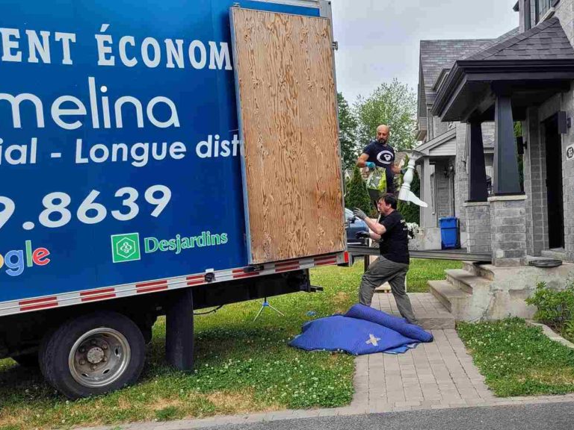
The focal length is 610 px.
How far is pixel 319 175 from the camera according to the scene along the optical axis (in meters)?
6.52

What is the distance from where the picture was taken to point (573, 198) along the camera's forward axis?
849cm

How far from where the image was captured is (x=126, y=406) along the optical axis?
5247mm

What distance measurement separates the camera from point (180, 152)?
5.86 m

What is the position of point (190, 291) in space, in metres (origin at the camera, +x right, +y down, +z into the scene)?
(-0.94, 0.75, 6.07)

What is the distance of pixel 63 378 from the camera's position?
17.6ft

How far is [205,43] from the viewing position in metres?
6.00

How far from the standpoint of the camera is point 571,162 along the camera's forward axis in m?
8.58

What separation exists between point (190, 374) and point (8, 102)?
296 centimetres

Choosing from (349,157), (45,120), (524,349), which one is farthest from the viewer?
(349,157)

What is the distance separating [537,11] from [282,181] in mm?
7393

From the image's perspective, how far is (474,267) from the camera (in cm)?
940

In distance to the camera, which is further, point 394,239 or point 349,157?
point 349,157

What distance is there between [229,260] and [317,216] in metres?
1.06

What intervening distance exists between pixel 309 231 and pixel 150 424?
2536 mm

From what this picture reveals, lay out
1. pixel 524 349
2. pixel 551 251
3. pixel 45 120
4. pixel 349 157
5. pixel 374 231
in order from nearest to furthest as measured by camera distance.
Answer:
pixel 45 120 → pixel 524 349 → pixel 374 231 → pixel 551 251 → pixel 349 157

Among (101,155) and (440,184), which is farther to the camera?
(440,184)

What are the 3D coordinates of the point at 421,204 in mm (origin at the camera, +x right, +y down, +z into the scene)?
(1854, -139, 8313)

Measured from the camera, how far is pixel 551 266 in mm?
7912

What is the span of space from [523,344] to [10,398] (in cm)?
514

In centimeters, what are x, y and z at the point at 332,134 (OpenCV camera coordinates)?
(49, -88, 661)

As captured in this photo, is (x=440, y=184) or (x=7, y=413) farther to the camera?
(x=440, y=184)

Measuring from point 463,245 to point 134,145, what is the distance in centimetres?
865
